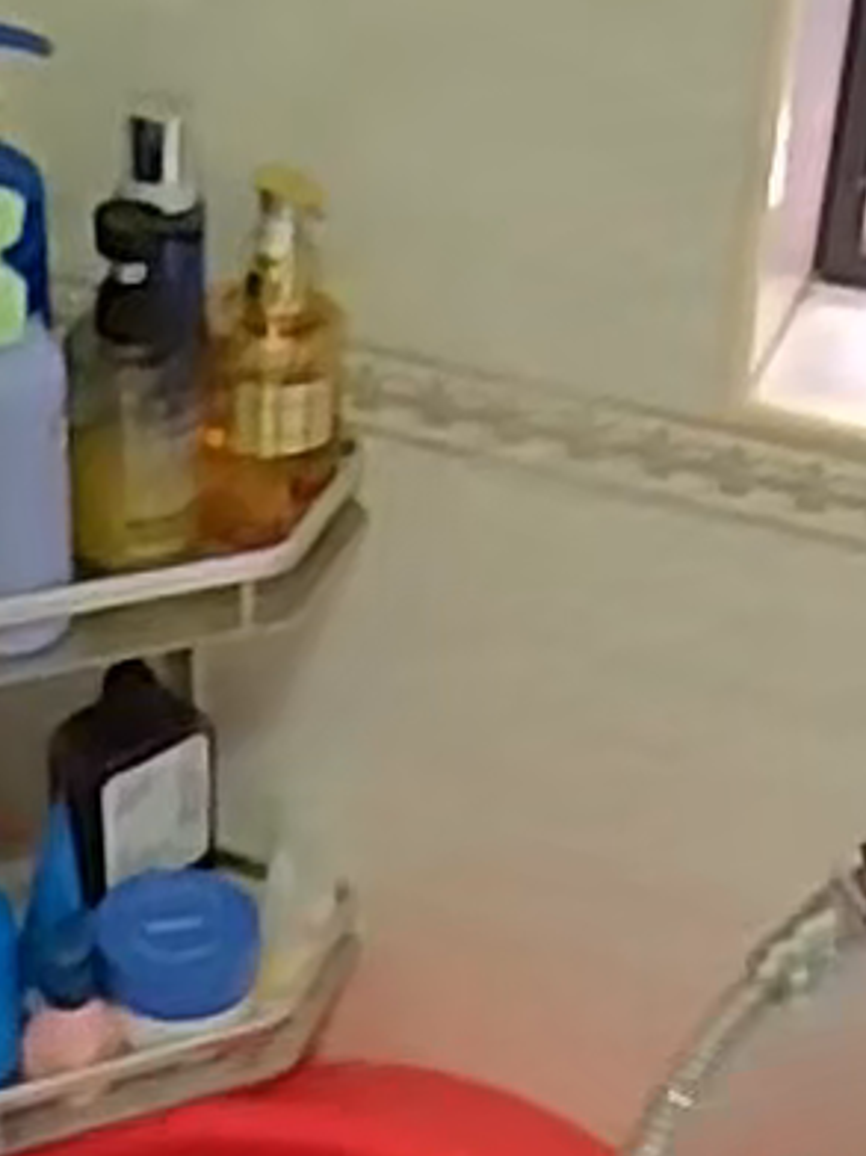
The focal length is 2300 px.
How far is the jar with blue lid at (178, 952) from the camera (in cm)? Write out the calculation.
Edge pixels: (94, 940), (264, 940)
True size ≈ 9.0 cm
Size in the image = 264 - 94 = 170 px
Distance = focal length * true size / size in the image = 2300 * 9.0 / 170 = 121.8 cm
